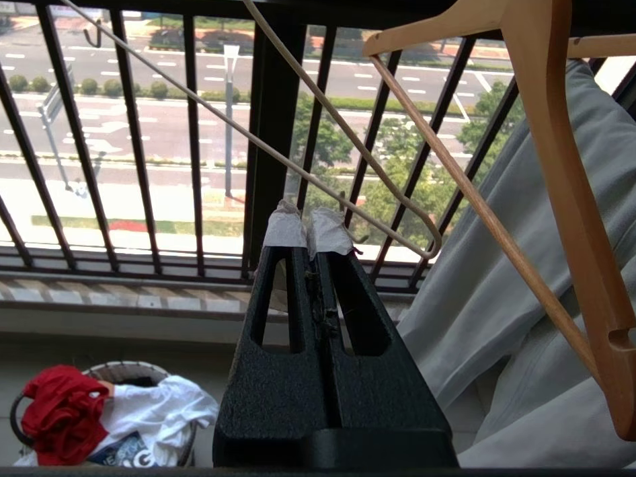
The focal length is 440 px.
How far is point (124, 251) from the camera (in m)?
1.30
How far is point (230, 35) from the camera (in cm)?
81.2
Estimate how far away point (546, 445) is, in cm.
43.0
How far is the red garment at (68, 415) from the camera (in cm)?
91.5
